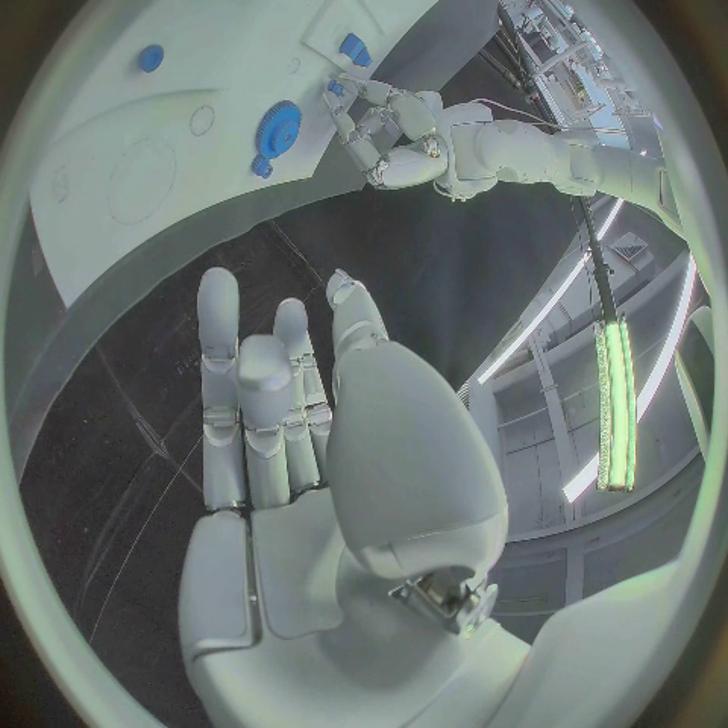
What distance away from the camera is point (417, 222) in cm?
78.2

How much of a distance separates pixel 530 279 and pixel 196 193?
1.230 metres

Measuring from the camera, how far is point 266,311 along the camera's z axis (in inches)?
30.64

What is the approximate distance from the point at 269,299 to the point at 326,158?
576 mm

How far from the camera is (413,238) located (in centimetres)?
82.1

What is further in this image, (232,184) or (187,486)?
(187,486)

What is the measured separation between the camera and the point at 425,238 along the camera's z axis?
2.663ft

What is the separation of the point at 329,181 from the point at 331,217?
440 mm

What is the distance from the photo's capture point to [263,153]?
0.562 ft

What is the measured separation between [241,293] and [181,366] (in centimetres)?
32.3

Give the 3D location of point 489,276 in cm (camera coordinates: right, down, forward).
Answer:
(63.3, -33.4, 83.0)

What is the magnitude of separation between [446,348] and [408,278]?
38.2 cm

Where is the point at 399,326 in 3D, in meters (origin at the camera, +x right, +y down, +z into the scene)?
(0.222, -0.154, 1.047)

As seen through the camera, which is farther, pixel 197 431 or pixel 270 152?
pixel 197 431

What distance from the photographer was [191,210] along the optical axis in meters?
0.155

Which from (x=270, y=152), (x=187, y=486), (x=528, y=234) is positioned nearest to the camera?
(x=270, y=152)

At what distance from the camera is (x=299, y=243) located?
90.0 centimetres

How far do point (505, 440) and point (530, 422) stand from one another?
387 mm

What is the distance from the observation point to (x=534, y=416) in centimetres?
207.9

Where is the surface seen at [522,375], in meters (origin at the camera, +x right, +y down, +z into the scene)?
(2.440, 0.136, 2.443)

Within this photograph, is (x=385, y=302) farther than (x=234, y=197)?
Yes

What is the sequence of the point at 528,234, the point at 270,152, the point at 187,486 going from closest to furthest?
the point at 270,152, the point at 187,486, the point at 528,234

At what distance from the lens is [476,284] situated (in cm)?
86.3
